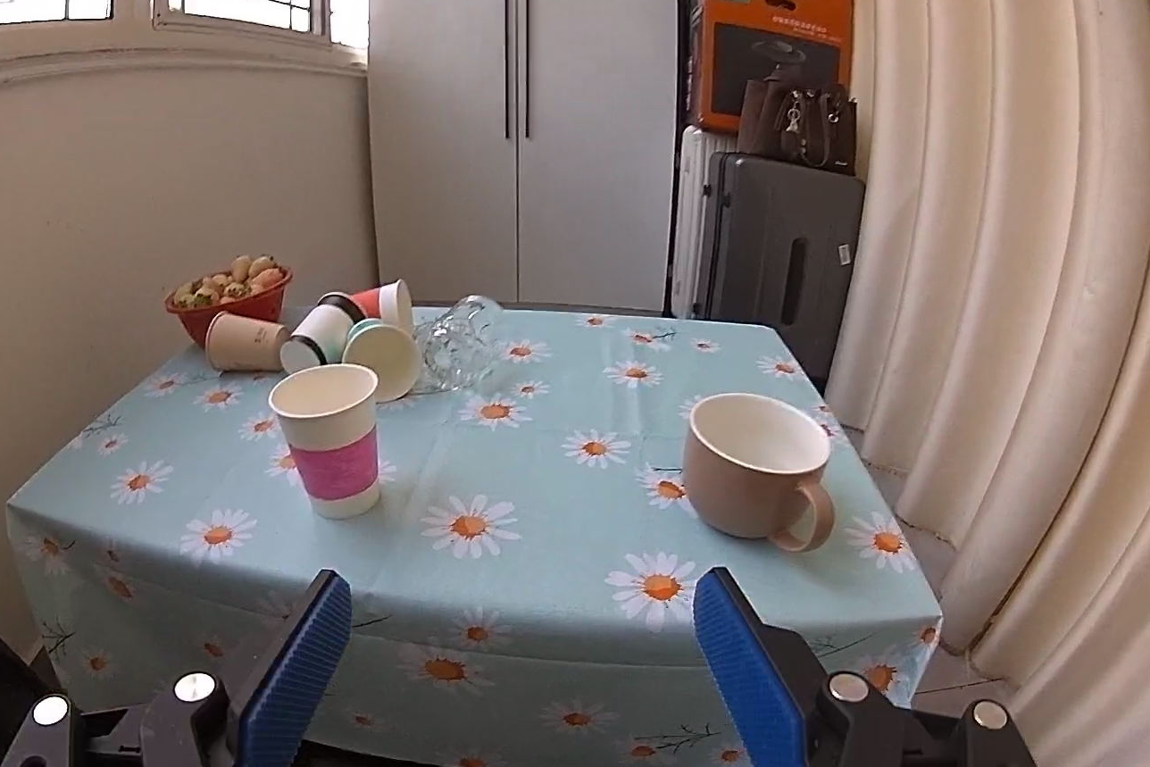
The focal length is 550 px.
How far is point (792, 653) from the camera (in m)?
0.082
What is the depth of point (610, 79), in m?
1.410
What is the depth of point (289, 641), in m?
0.087
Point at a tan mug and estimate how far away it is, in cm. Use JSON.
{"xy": [730, 476], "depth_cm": 31.5}
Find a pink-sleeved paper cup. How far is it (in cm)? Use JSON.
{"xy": [344, 468], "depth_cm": 34.7}
